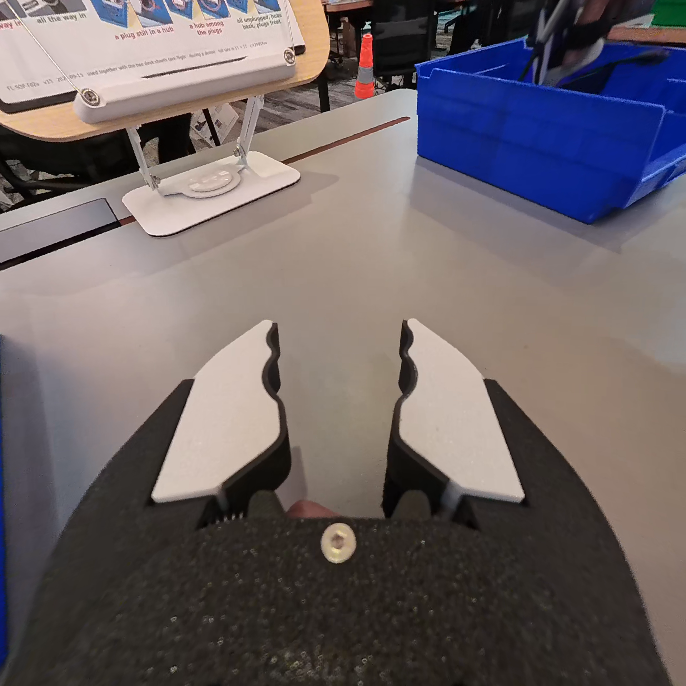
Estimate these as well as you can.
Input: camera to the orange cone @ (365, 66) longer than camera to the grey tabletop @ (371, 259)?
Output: Yes
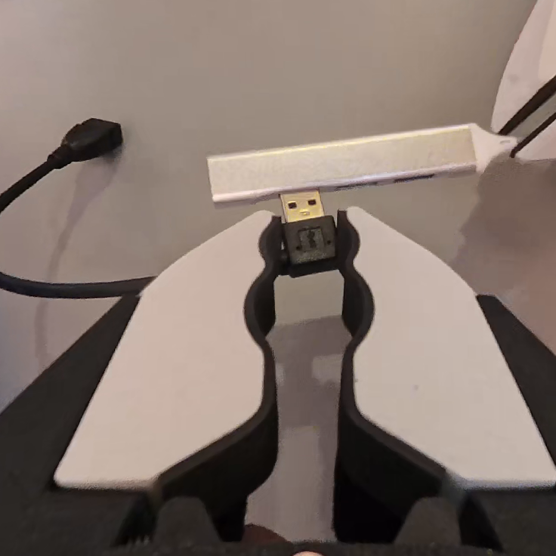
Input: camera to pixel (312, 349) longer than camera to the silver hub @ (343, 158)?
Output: Yes
